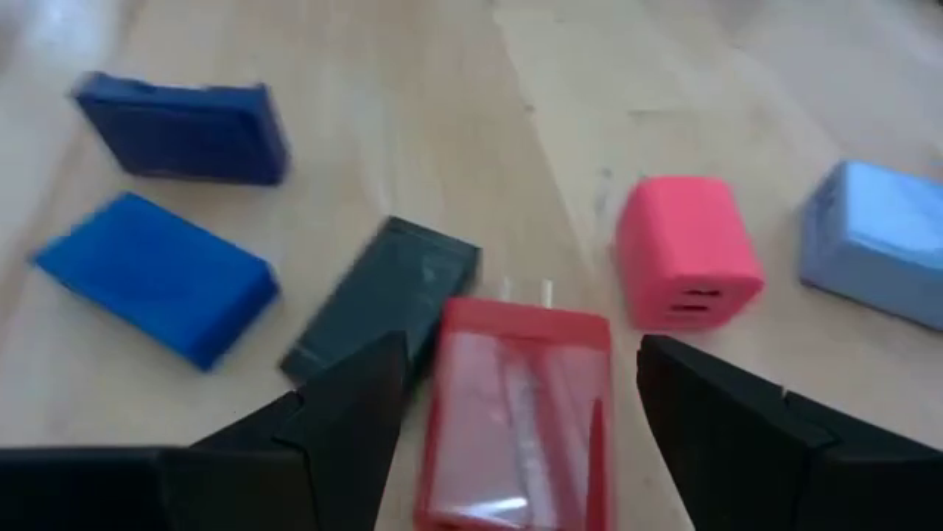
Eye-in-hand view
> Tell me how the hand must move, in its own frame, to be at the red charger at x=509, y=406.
Left by 2 mm / down by 12 mm / back by 5 mm.
